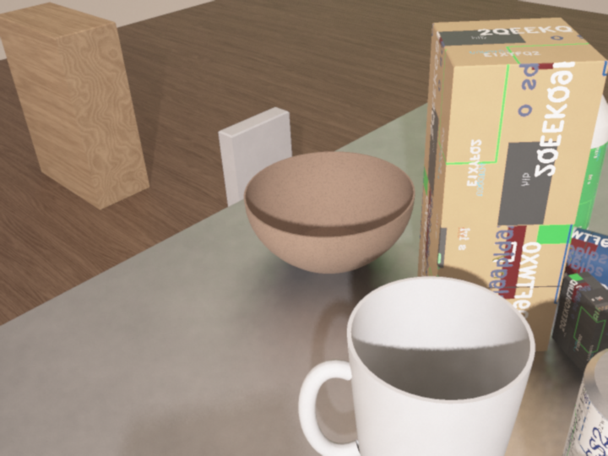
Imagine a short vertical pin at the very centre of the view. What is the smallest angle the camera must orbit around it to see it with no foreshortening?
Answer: Roughly 33 degrees.
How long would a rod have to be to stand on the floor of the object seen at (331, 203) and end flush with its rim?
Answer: Roughly 6.4 cm.
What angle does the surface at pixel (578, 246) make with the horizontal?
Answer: Roughly 36 degrees.
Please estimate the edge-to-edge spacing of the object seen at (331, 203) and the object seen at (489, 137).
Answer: Roughly 1.4 cm.
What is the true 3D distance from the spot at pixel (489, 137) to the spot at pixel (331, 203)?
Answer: Roughly 27.1 cm.
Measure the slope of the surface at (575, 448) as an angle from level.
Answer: Roughly 90 degrees.
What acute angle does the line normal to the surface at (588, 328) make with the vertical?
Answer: Roughly 90 degrees.
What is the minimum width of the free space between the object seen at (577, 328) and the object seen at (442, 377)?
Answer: Roughly 10.3 cm.
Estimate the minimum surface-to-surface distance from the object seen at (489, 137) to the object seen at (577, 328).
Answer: Roughly 0.8 cm.
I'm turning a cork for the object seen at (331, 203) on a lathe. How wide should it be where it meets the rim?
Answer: Roughly 15.0 cm.
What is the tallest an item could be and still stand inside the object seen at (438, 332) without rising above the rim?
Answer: Roughly 11.4 cm.
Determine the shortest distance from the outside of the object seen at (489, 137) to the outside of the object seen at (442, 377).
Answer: Roughly 5.8 cm.
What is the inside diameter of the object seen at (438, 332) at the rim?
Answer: Roughly 9.4 cm.
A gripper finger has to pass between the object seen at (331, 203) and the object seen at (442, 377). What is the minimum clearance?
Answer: Roughly 12.8 cm.
